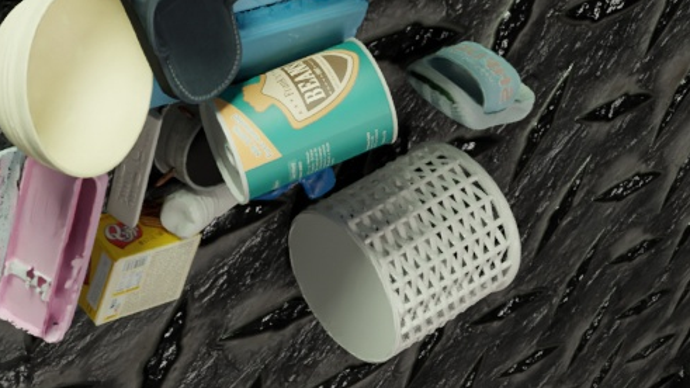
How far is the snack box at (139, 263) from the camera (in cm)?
122.7
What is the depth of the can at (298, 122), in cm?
112.1
